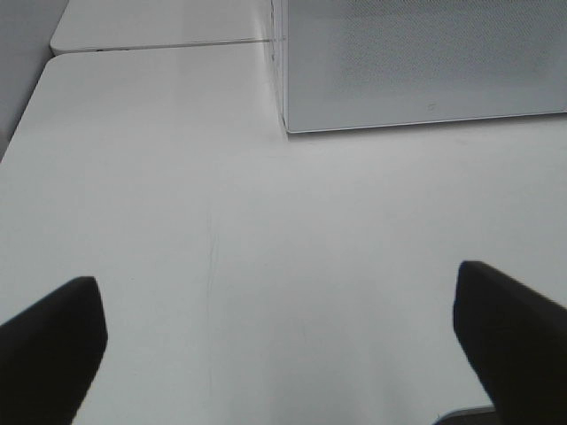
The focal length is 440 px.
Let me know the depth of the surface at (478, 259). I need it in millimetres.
414 millimetres, roughly.

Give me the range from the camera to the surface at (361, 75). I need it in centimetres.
The depth is 46.8 centimetres.

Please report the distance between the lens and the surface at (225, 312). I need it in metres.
Maybe 0.387 metres.

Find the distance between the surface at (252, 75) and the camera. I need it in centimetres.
Estimated at 62.8 centimetres.

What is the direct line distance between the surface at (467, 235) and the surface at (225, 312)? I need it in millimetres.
roughly 245 millimetres

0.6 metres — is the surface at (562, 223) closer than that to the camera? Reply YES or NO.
YES

